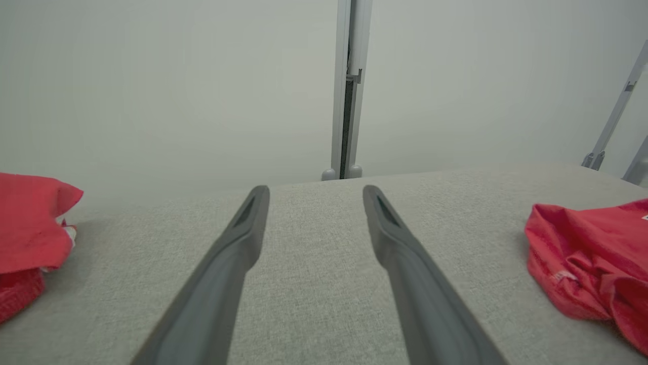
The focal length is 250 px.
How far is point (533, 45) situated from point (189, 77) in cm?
90.5

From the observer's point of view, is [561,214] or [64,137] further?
[64,137]

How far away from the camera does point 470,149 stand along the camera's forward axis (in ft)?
2.592

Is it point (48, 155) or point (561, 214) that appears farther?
point (48, 155)

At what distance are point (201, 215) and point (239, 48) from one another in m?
0.388

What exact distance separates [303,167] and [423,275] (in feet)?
2.031

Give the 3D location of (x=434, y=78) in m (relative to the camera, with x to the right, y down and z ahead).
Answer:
(0.296, -0.258, 0.660)

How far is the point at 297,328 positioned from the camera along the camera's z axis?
17.1 centimetres

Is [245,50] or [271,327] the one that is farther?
[245,50]

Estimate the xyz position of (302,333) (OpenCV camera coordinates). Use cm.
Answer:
(-1.5, 10.9, 16.8)

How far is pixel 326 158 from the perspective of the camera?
684mm

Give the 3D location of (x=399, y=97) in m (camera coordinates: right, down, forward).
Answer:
(0.204, -0.208, 0.665)

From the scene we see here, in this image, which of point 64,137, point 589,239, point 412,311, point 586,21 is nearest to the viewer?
point 412,311

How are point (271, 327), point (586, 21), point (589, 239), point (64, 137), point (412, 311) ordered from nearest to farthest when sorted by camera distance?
1. point (412, 311)
2. point (271, 327)
3. point (589, 239)
4. point (64, 137)
5. point (586, 21)

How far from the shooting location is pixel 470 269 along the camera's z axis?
21.8 centimetres

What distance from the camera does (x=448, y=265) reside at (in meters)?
0.222

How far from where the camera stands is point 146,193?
60.3 cm

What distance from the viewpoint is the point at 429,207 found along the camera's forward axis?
0.313 metres

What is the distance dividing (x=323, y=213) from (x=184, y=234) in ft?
0.508

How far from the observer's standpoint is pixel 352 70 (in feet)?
2.014

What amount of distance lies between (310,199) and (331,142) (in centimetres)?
35.7

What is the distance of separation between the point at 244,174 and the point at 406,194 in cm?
44.1

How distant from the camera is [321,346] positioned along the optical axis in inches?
6.32
